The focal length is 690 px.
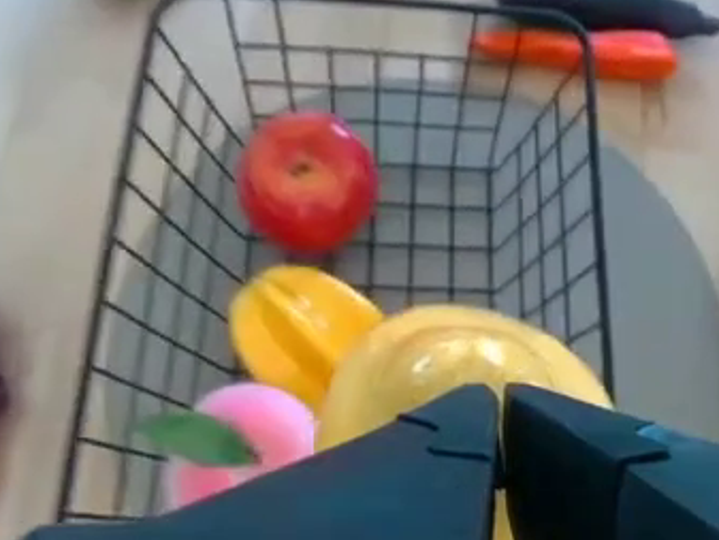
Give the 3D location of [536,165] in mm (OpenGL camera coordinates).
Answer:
(120, 70, -458)

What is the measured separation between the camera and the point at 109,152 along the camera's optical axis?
0.480 m

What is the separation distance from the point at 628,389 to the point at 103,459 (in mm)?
310

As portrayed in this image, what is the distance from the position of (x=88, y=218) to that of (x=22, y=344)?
87 millimetres

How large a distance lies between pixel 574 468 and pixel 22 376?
0.416m

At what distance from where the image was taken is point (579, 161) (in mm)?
465

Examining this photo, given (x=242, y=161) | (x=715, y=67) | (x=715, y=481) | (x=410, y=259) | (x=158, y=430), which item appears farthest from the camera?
(x=715, y=67)

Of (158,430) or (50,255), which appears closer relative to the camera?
(158,430)

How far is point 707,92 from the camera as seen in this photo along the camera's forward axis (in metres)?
0.489

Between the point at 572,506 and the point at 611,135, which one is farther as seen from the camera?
the point at 611,135

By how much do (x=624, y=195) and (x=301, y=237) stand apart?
223mm

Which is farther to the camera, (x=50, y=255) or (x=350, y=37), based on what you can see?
(x=350, y=37)

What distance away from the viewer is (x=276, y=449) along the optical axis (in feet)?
1.059

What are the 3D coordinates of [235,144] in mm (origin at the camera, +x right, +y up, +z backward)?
(-81, 84, -481)

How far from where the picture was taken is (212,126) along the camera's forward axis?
0.486m

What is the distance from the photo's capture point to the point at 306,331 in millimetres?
365

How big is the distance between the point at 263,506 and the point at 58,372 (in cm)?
41.2

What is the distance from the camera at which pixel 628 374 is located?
0.407 metres

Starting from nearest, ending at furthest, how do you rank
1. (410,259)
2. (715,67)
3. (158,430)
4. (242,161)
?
(158,430), (242,161), (410,259), (715,67)

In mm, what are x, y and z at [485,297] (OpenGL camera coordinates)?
(81, -18, -432)

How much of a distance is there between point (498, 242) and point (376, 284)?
0.084 m

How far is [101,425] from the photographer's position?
411 mm

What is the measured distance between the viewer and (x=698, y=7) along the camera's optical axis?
51.9cm
